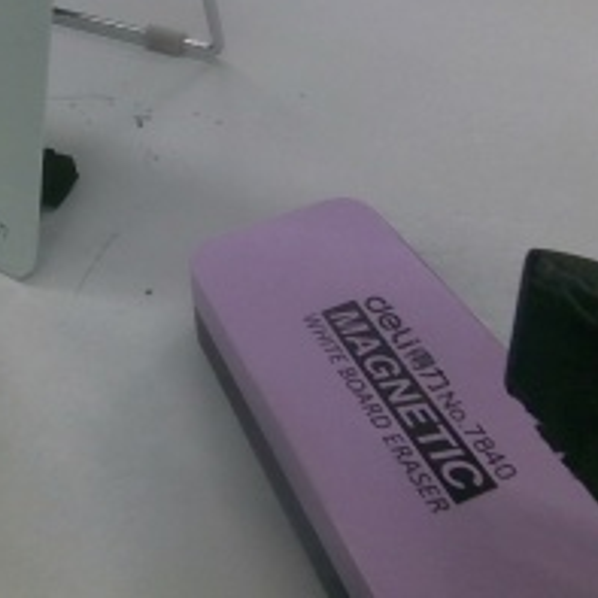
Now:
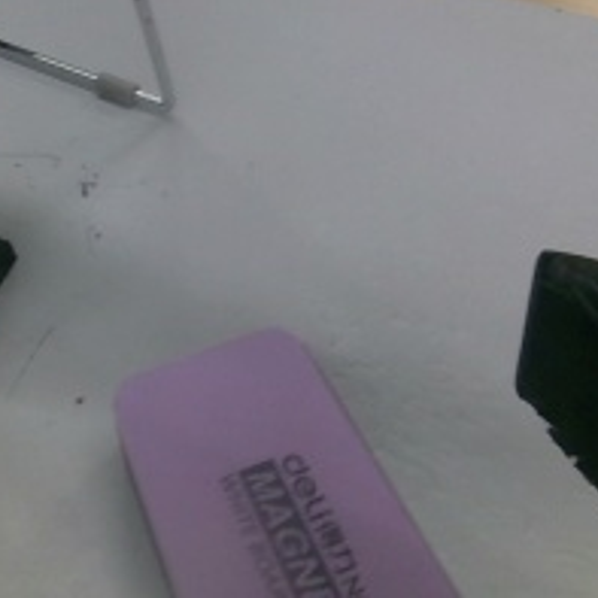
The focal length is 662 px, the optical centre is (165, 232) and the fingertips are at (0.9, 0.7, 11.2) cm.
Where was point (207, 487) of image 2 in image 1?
[292, 326]
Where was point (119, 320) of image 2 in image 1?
[183, 224]
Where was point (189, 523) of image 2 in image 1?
[276, 355]
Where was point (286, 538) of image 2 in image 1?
[376, 363]
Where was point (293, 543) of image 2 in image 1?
[383, 367]
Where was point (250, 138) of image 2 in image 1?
[299, 74]
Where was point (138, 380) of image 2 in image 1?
[216, 243]
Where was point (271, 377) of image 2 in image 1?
[346, 236]
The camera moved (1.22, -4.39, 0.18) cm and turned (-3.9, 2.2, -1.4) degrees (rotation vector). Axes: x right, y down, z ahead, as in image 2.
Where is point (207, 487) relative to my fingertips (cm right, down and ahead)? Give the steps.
Same point in image 1: (292, 326)
Lens distortion: small
Corrected for the turn = (292, 326) rotated by (3.9, -2.2, 1.4) degrees = (263, 283)
Disparity in y = 283 - 487 = -204 px
Pixels from centre = 283 - 232 = 51 px
Depth = (focal length × move down - pixels from centre × move ahead) / disparity = (662 × (-4.39) - 51 × 0.18) / (-204) = (-2906.18 - 9.18) / (-204) = -2915.36 / (-204) = 14.3 cm
Right of the camera = (x - centre x) × depth / focal length = (207 - 165) × 14.3 / 662 = 0.9 cm
Down from the camera = (y - centre y) × depth / focal length = (487 - 232) × 14.3 / 662 = 5.5 cm
Offset = (right, down, depth) - fingertips = (0.9, 5.5, 14.3) - (0.9, 0.7, 11.2) = (0.0, 4.8, 3.1) cm
Would closing now pinch that exact spot? no
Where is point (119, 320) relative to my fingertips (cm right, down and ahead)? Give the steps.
Same point in image 1: (183, 224)
Lens distortion: small
Corrected for the turn = (183, 224) rotated by (3.9, -2.2, 1.4) degrees = (158, 179)
Disparity in y = 179 - 320 = -141 px
Pixels from centre = 179 - 232 = -53 px
Depth = (focal length × move down - pixels from centre × move ahead) / disparity = (662 × (-4.39) - (-53) × 0.18) / (-141) = (-2906.18 - (-9.54)) / (-141) = -2896.64 / (-141) = 20.5 cm
Right of the camera = (x - centre x) × depth / focal length = (119 - 165) × 20.5 / 662 = -1.4 cm
Down from the camera = (y - centre y) × depth / focal length = (320 - 232) × 20.5 / 662 = 2.7 cm
Offset = (right, down, depth) - fingertips = (-1.4, 2.7, 20.5) - (0.9, 0.7, 11.2) = (-2.3, 2.0, 9.3) cm
Would closing now pinch that exact spot? no
